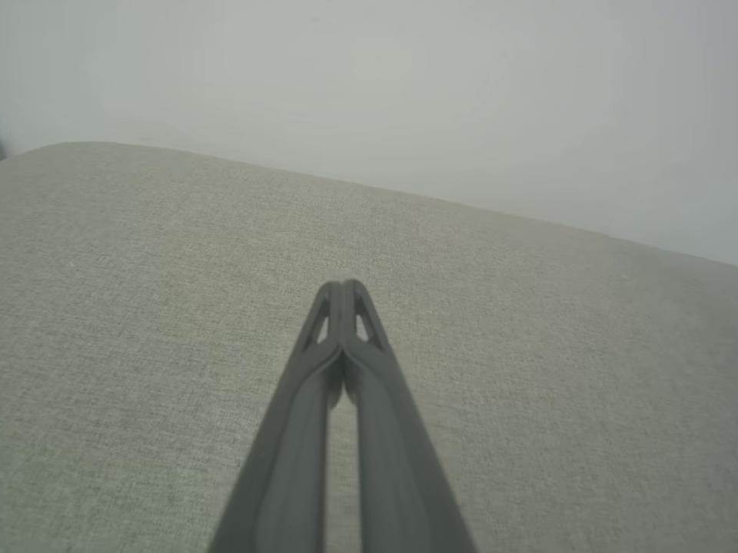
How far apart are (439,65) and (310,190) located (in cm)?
29.4

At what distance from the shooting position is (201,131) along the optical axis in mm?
616

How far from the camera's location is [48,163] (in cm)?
37.3

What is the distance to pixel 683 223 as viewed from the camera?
68.6 cm

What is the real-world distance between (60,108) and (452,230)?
0.687 meters

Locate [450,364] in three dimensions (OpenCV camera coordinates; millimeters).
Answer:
(53, 56, 247)

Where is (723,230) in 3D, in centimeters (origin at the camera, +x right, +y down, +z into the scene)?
(66.1, -8.6, 69.1)

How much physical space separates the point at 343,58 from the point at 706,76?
0.543 m

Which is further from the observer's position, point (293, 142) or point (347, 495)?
point (293, 142)

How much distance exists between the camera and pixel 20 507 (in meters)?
0.146

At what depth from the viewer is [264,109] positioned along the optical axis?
1.936 feet

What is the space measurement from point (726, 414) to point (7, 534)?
411mm

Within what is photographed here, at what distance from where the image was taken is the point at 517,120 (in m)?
0.588

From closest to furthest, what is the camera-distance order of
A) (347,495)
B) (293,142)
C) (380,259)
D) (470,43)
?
(347,495)
(380,259)
(470,43)
(293,142)

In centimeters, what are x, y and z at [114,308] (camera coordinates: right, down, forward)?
(-15.8, 2.0, 23.0)

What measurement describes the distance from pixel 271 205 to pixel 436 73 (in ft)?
1.163

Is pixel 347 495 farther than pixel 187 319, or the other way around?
pixel 187 319

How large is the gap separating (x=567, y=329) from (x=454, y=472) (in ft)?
0.525

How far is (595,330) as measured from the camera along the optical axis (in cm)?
30.4

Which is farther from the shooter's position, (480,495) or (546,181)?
(546,181)

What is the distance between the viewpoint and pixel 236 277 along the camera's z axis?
0.270m

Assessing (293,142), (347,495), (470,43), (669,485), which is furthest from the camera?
(293,142)

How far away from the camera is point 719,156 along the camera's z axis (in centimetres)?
61.1
